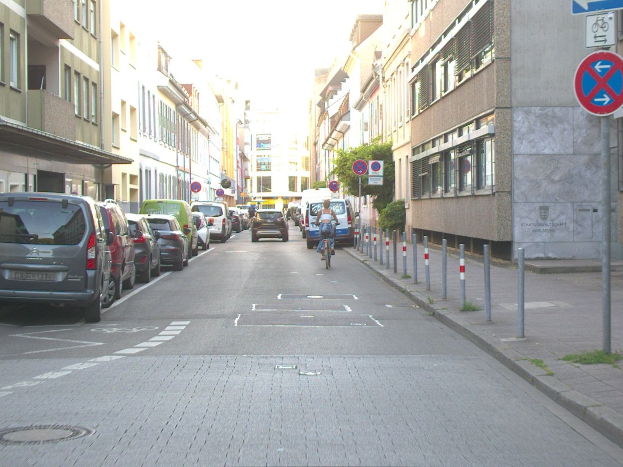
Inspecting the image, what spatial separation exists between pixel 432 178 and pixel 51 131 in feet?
68.2

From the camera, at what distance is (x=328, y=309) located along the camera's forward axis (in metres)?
20.5

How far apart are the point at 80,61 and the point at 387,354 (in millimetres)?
28673

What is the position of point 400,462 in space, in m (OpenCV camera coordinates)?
(0.54, 1.39, 8.13)

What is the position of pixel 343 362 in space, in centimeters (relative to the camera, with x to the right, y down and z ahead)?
(32, 130, 1350)

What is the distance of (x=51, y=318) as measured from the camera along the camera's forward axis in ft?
64.0

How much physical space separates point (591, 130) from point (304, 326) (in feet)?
48.4

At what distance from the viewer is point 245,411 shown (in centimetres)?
1009

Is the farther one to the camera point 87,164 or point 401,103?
point 401,103

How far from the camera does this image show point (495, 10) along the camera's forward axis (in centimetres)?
3198

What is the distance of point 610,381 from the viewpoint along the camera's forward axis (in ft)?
37.4

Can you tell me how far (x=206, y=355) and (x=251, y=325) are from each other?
3.48 m

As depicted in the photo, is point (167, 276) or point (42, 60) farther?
point (42, 60)

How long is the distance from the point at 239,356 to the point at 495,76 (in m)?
19.8

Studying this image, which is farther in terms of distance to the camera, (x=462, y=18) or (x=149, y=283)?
(x=462, y=18)

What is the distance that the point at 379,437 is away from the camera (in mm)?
8938

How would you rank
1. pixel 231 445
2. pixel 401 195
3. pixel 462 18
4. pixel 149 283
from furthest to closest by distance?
pixel 401 195 → pixel 462 18 → pixel 149 283 → pixel 231 445

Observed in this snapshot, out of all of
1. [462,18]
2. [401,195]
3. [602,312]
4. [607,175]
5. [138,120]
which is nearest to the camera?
[602,312]

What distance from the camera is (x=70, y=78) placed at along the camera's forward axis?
39.6 m

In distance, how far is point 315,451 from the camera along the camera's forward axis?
27.5 feet

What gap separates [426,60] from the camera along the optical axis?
164ft

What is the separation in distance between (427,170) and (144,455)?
43.4 meters

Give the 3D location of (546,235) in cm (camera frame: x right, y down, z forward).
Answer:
(537, 5, 3051)
